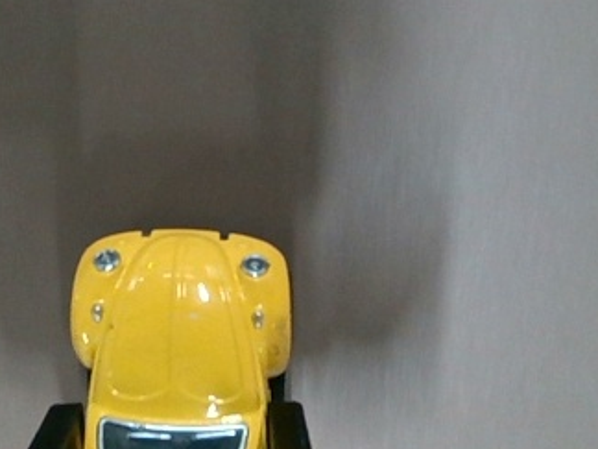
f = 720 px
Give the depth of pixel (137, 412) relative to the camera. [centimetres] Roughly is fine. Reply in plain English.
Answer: Along the camera's viewing axis, pixel (137, 412) is 13 cm out.
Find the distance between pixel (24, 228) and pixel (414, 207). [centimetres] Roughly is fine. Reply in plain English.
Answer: The distance separating pixel (24, 228) and pixel (414, 207) is roughly 9 cm.
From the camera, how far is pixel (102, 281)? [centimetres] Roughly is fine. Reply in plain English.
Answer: Pixel (102, 281) lies at roughly 14 cm from the camera.
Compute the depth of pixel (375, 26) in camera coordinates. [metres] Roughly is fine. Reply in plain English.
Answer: The depth of pixel (375, 26) is 0.15 m.
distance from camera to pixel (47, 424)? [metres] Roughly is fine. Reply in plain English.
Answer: The distance from the camera to pixel (47, 424) is 0.15 m.
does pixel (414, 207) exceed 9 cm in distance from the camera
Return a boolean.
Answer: True
